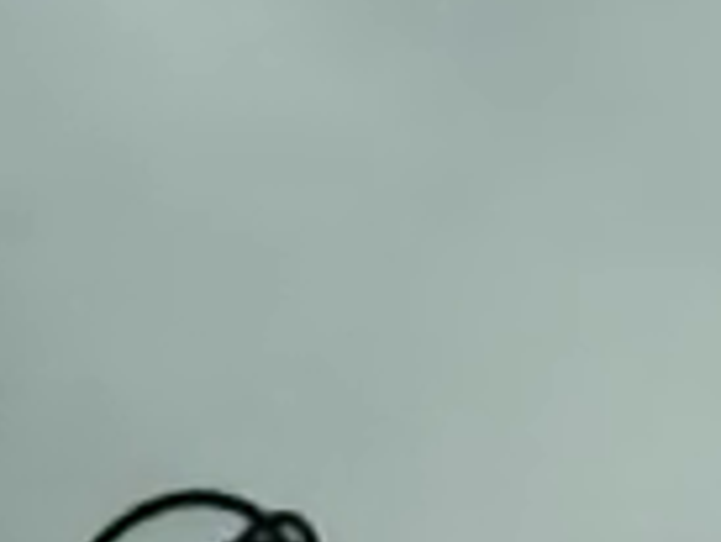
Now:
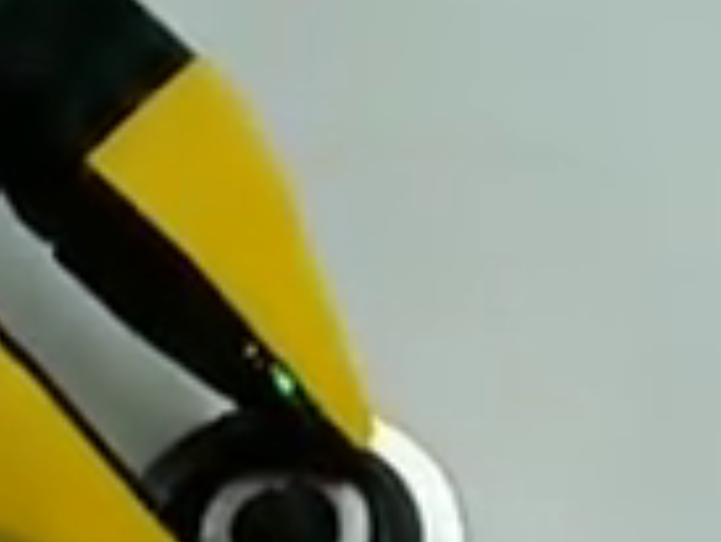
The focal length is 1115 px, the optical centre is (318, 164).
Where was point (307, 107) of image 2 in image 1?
[663, 177]
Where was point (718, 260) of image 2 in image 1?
out of view
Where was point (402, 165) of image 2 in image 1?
out of view
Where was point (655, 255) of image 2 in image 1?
out of view
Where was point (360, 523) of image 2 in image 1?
out of view
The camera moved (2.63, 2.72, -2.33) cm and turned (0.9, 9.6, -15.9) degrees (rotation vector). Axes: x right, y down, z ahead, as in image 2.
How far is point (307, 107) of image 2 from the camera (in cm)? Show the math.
In image 1: (663, 177)
Lens distortion: too large to triangulate
Estimated depth ≈ 21.1 cm
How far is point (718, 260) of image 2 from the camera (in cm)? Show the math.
In image 1: out of view, so can't triangulate
Estimated depth ≈ 17.5 cm
